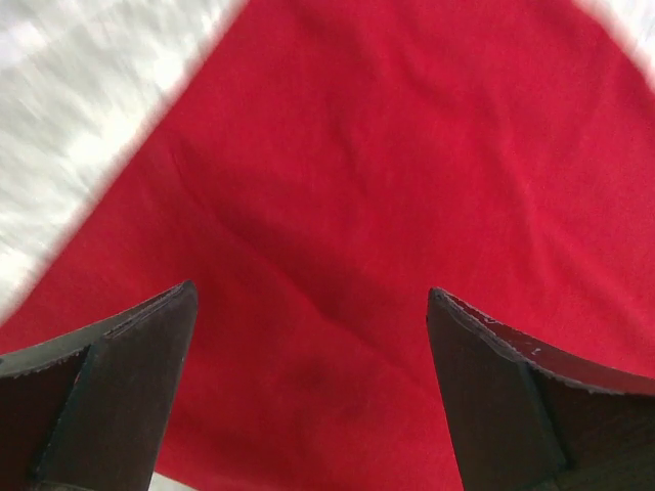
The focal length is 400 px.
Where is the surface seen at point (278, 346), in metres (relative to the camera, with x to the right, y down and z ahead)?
(-0.025, 0.052, 0.214)

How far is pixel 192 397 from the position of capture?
0.203 m

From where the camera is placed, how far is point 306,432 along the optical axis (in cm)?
22.2

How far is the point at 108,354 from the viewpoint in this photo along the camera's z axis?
0.090 m

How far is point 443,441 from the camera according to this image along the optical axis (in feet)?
0.814

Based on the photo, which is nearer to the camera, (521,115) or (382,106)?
(382,106)

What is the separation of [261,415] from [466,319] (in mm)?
146

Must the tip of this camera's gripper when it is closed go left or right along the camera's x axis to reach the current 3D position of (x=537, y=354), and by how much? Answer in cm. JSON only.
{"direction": "right", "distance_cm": 5.1}

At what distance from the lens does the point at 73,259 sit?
186 millimetres

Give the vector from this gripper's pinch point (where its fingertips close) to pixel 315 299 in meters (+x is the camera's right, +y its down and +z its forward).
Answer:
(0.000, 0.010, 0.069)

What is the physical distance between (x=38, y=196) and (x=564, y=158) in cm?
29.8

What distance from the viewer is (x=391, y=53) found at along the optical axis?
22.0 centimetres

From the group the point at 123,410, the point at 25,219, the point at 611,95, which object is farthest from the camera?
the point at 611,95

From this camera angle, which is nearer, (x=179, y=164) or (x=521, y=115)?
(x=179, y=164)

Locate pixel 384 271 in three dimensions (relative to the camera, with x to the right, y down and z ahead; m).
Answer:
(0.033, 0.013, 0.228)

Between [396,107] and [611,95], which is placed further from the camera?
[611,95]

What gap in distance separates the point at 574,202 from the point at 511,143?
0.207 feet

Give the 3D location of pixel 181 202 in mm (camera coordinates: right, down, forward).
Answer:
(-71, -23, 196)

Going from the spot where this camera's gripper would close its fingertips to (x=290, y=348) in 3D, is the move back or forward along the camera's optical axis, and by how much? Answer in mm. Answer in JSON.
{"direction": "forward", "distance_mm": 66}

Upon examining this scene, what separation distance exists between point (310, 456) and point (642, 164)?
29.5 cm

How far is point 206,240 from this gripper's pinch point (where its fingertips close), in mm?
77

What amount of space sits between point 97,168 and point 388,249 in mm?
153

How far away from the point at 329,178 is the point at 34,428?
0.559ft

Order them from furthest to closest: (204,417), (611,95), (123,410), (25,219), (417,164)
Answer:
(611,95)
(417,164)
(204,417)
(25,219)
(123,410)

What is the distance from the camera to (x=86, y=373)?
8.2 centimetres

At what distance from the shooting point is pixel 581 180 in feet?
0.864

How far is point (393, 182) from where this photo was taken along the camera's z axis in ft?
0.741
